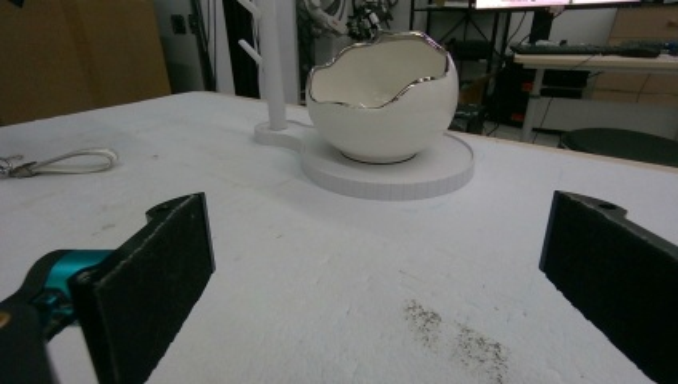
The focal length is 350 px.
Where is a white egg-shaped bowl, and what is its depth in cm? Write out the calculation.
Pixel: (374, 127)
Endpoints: (318, 132), (452, 65)
Apparent size = √((452 - 318)² + (132 - 65)²) = 150 px
Real size ≈ 12.1 cm
Distance = focal length · real size / apparent size = 350 · 12.1 / 150 = 28.2 cm
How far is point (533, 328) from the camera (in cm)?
16.1
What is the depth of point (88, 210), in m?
0.269
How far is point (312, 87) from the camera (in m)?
0.307
